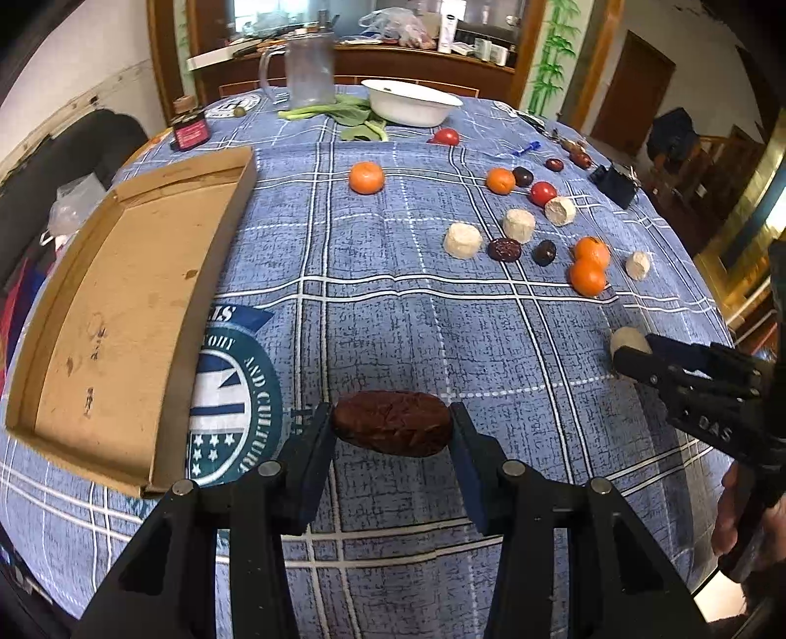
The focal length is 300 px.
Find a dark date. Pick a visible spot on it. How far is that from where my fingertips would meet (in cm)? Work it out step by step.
Where the fingertips would meet: pixel (391, 409), depth ~ 13.1 cm
Dark date: pixel (392, 429), depth ~ 10.1 cm
Forward = object depth - fingertip depth = 10.1 - 13.1 = -3.0 cm
Right of the fingertips ~ 0.0 cm
Down from the fingertips ~ 0.0 cm
Total distance = sqrt(forward**2 + right**2 + down**2) = sqrt((-3.0)**2 + 0.0**2 + 0.0**2) = 3.0 cm
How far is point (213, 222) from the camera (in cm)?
22.6
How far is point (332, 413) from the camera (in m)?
0.108
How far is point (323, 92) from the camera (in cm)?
36.4
